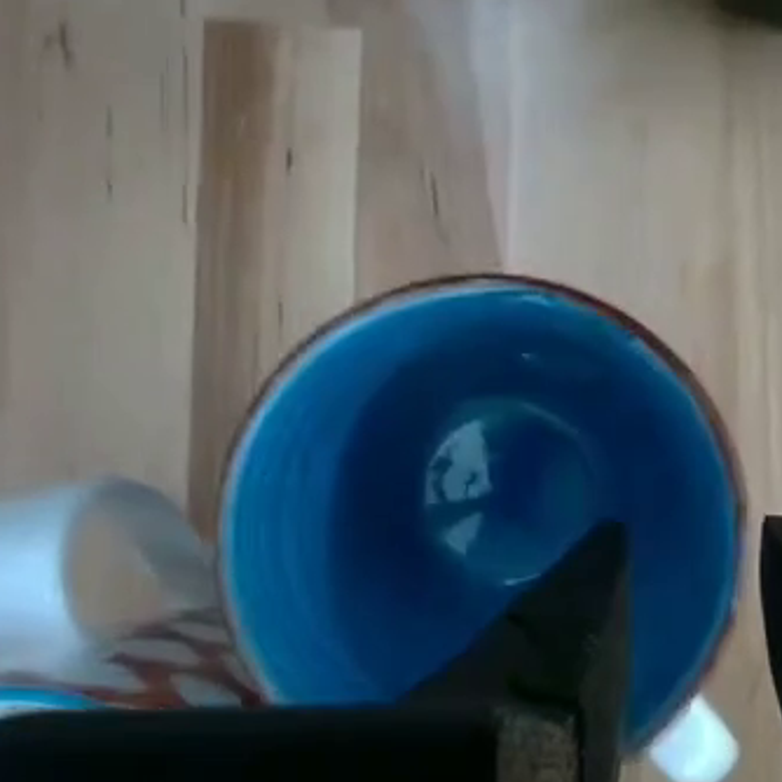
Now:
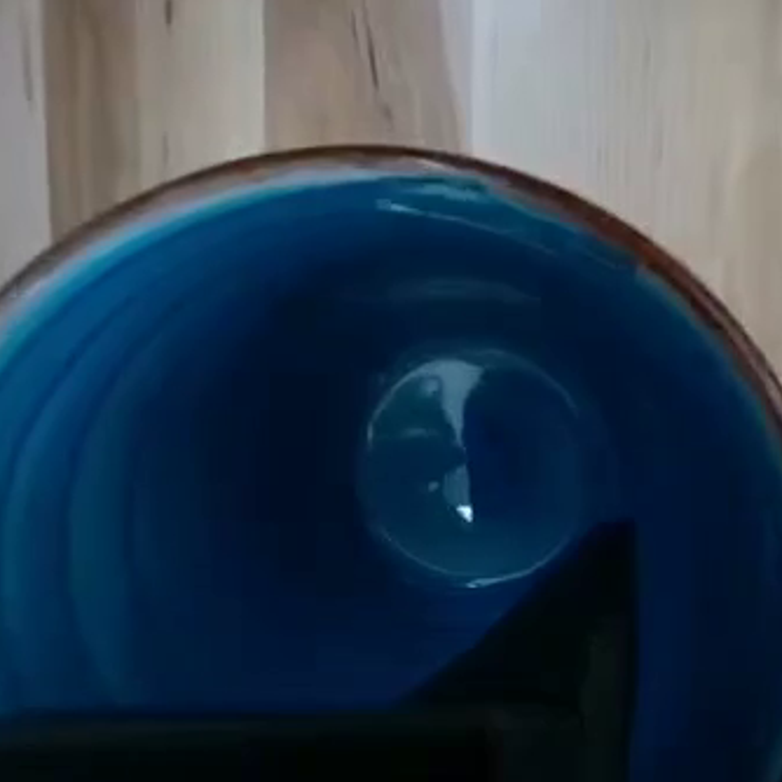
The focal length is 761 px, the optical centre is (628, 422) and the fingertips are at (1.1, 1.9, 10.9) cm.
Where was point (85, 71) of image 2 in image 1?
[226, 200]
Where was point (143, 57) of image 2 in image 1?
[269, 190]
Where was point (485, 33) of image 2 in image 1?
[519, 181]
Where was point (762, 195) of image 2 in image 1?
[719, 293]
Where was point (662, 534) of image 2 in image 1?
[649, 531]
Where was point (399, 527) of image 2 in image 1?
[450, 539]
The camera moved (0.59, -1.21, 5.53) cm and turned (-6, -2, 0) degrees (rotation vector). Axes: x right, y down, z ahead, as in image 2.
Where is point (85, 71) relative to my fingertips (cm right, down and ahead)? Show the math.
Match in image 1: (226, 200)
Lens distortion: small
With the camera's turn undone = (226, 200) rotated by (6, 2, 0) degrees = (245, 115)
Shift in x = 245 - 85 = 160 px
Pixels from centre = 245 - 628 = -383 px
Depth = (focal length · move right - pixels from centre · move ahead) / shift = (761 · 0.59 - (-383) · 5.53) / 160 = (448.99 - (-2117.99)) / 160 = 2566.98 / 160 = 16.0 cm
Right of the camera ≈ -11.6 cm
Down from the camera ≈ -7.5 cm
From the fingertips = (right, down, depth) - fingertips = (-11.6, -7.5, 16.0) - (1.1, 1.9, 10.9) = (-12.7, -9.4, 5.1) cm
Between the fingers? no
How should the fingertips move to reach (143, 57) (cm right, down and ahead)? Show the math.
Match in image 1: (269, 190)
Lens distortion: small
With the camera's turn undone = (269, 190) rotated by (6, 2, 0) degrees = (288, 104)
Shift in x = 288 - 143 = 145 px
Pixels from centre = 288 - 628 = -340 px
Depth = (focal length · move right - pixels from centre · move ahead) / shift = (761 · 0.59 - (-340) · 5.53) / 145 = (448.99 - (-1880.2)) / 145 = 2329.19 / 145 = 16.1 cm
Right of the camera ≈ -10.4 cm
Down from the camera ≈ -7.8 cm
From the fingertips = (right, down, depth) - fingertips = (-10.4, -7.8, 16.1) - (1.1, 1.9, 10.9) = (-11.5, -9.7, 5.2) cm
Between the fingers? no
